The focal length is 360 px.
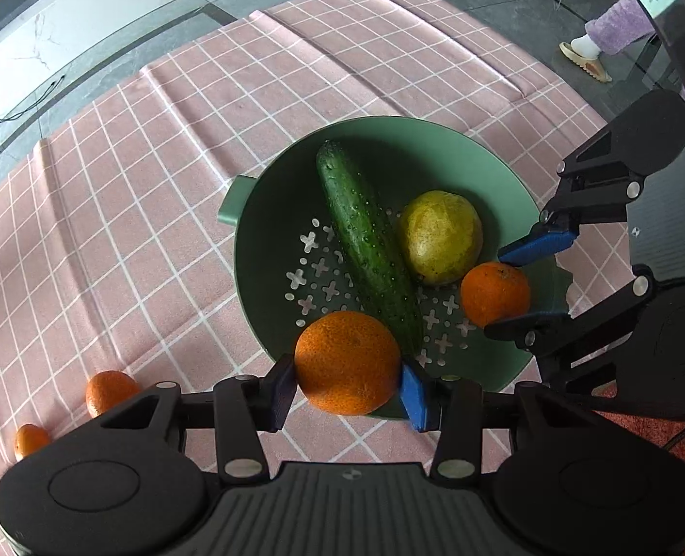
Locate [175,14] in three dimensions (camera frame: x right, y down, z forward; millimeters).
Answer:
(-672, -1043, 1038)

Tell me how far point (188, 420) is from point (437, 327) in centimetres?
21.3

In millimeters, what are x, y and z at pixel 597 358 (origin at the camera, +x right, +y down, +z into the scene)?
(89, 28, 102)

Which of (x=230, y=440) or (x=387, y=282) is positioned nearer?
(x=230, y=440)

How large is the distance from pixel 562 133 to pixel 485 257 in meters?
0.233

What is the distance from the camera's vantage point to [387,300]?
23.2cm

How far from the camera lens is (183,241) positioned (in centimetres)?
28.3

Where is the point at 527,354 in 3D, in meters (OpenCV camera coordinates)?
(0.105, 0.043, 0.184)

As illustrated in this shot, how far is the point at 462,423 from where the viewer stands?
3.04 inches

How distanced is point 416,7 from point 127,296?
53.4 centimetres

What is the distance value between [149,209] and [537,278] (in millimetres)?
319

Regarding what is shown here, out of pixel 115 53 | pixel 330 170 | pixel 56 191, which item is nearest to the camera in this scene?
pixel 330 170

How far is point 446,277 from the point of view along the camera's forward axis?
0.241 meters

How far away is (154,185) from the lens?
0.988 ft

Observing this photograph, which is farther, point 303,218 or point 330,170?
point 303,218

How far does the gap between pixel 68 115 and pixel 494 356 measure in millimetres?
1350

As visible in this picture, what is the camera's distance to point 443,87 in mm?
356

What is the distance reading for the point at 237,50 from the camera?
0.369m

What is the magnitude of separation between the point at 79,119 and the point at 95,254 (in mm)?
212

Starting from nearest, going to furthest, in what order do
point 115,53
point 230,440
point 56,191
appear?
point 230,440
point 56,191
point 115,53

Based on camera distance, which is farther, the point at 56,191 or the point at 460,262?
the point at 56,191

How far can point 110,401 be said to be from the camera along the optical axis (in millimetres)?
203

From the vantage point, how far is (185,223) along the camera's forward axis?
28.9cm
